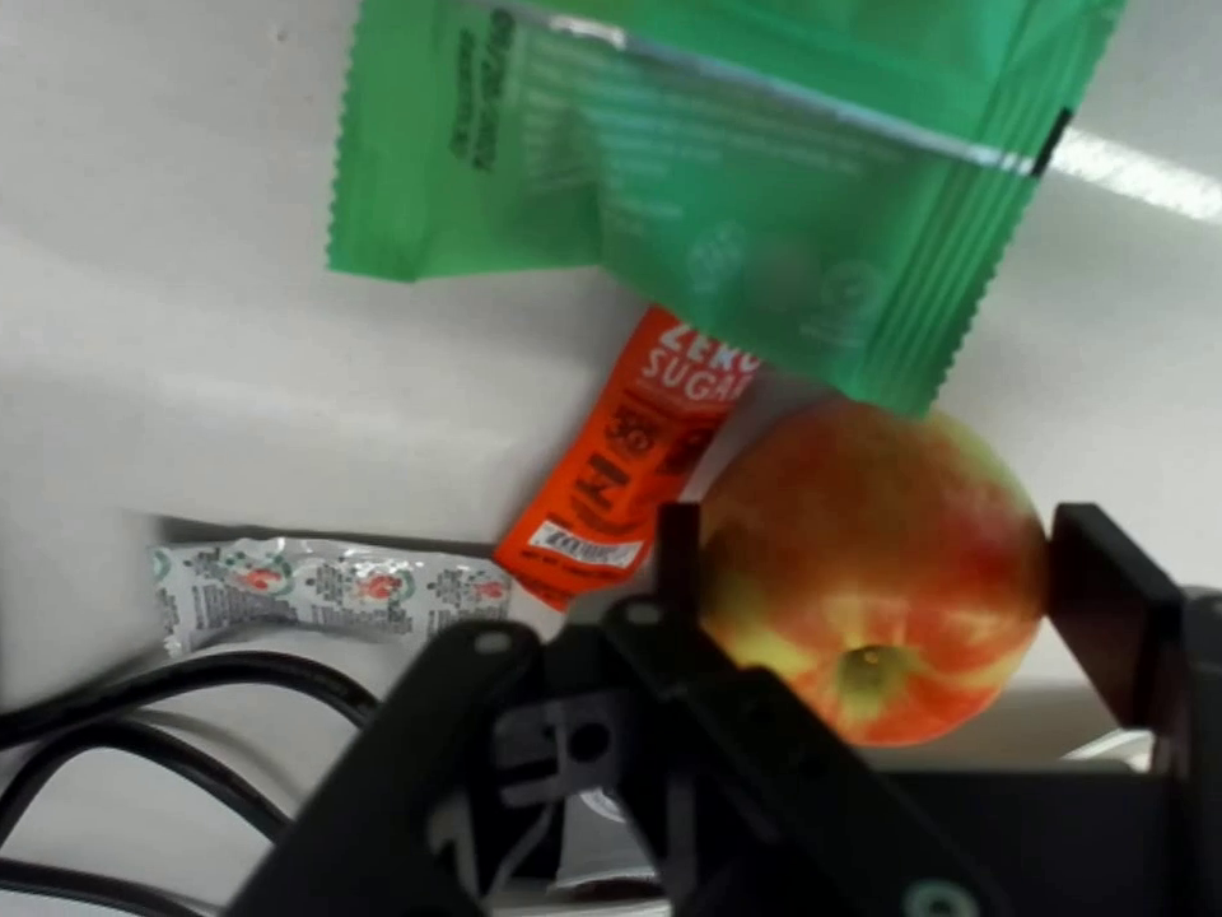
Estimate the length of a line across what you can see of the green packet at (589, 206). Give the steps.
Physical span ≈ 10.0 cm
Edge pixels: (330, 206), (1026, 206)
Span in the image = 1026 - 330 = 696 px
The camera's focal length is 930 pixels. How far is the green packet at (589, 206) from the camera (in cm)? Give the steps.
Depth = focal length × physical span / span in the image = 930 × 10.0 / 696 = 13.4 cm
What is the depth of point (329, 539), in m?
0.203
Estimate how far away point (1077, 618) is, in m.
0.152
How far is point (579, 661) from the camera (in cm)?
11.9
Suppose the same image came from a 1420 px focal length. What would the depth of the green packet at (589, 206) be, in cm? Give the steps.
Depth = focal length × physical span / span in the image = 1420 × 10.0 / 696 = 20.4 cm
